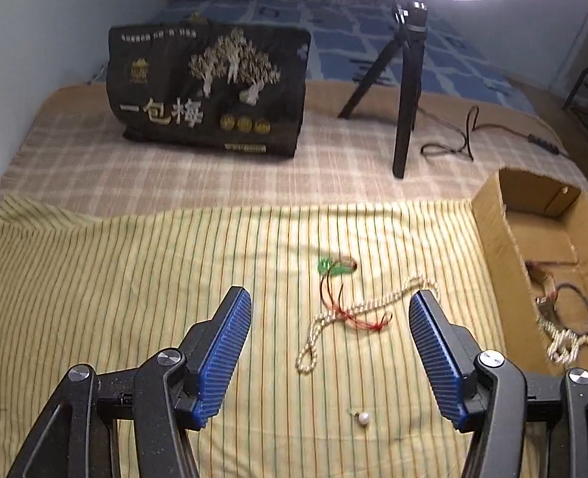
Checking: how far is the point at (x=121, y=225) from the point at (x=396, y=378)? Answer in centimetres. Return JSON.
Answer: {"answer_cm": 28}
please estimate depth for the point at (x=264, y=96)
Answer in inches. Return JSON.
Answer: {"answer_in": 12}
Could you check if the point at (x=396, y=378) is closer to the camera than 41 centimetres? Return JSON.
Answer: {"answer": true}
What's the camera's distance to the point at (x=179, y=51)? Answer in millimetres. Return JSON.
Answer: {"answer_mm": 280}
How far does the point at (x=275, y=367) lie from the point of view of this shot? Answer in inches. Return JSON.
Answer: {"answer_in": 9}
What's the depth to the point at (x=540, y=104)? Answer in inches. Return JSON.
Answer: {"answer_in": 52}
